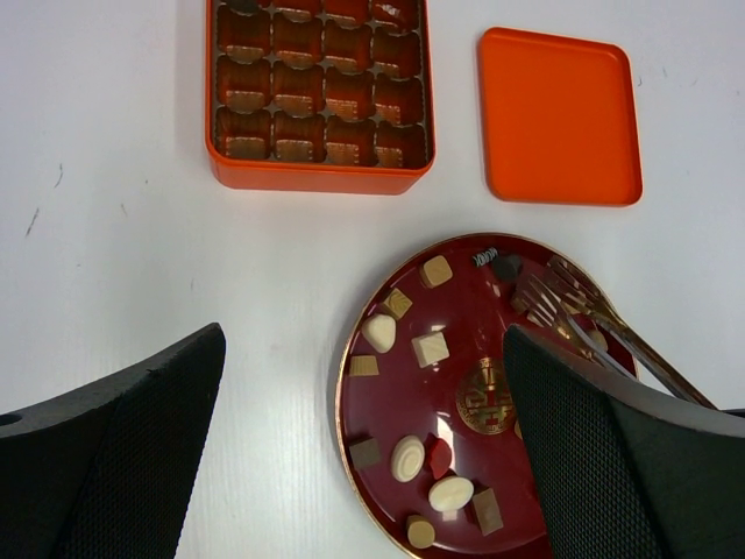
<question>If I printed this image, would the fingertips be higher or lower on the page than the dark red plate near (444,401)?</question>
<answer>Higher</answer>
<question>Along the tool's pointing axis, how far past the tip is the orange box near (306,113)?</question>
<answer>276 mm</answer>
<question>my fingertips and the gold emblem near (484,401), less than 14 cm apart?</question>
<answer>No</answer>
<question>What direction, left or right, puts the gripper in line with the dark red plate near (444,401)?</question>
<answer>Right</answer>
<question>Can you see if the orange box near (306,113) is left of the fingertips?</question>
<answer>Yes</answer>
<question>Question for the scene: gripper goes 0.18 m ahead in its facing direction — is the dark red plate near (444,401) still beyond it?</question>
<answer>No</answer>
